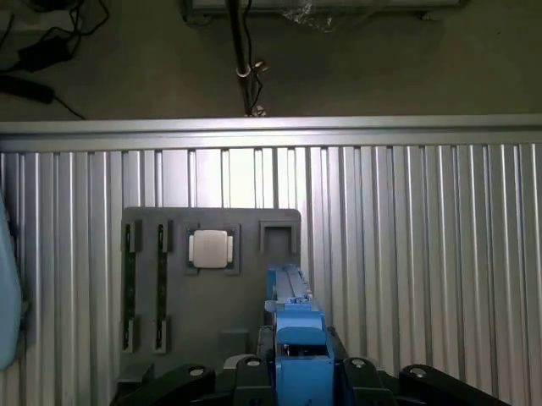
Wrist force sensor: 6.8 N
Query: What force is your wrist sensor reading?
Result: My wrist force sensor is reading 6.8 N.
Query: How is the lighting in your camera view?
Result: Dim, with a bright reflection on the metal.
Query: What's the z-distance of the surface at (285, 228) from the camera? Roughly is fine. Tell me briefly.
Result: I'd say 38 centimetres.
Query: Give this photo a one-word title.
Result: Workbench
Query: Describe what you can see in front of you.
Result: A grey fixture board sits on a ribbed metal surface, holding two thin green strips upright and a pale square piece with rounded corners. A blue and black gripper reaches in from the bottom of the view. Beyond the metal edge is a darker floor area with some black cables and a pole.
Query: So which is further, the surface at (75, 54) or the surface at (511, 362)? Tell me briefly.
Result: the surface at (75, 54)
